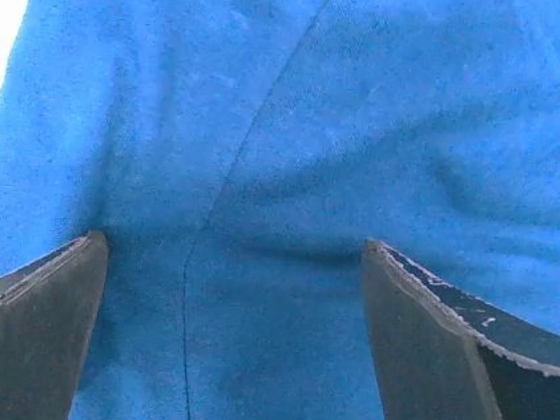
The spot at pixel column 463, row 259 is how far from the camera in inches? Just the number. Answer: 6.3
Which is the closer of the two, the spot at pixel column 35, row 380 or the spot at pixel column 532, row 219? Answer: spot at pixel column 35, row 380
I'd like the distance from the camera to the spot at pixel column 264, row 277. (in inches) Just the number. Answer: 6.2
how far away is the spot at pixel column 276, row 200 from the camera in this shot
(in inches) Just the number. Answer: 5.9
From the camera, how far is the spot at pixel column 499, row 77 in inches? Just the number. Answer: 5.8
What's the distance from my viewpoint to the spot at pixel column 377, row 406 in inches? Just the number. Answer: 6.7
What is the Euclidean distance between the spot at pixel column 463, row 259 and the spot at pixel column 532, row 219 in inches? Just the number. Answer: 0.9
